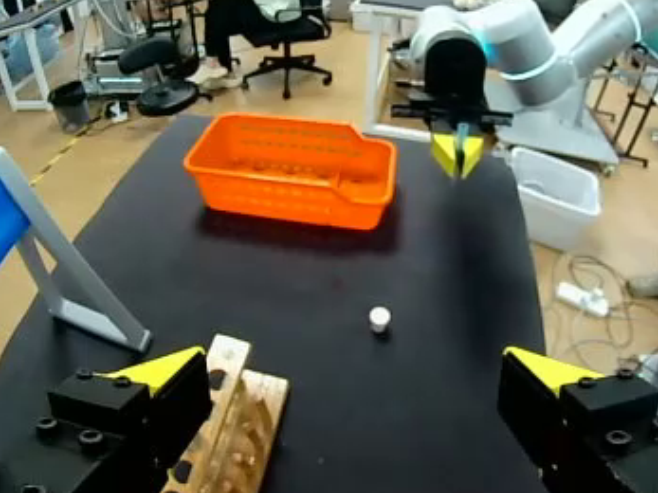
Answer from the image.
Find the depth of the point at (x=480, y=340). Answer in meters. 0.459 m
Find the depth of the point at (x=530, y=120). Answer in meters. 2.080 m
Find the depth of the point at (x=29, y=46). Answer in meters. 2.015 m
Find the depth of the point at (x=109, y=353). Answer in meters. 0.433 m
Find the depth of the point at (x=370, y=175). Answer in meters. 0.635 m
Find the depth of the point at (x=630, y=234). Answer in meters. 1.628 m
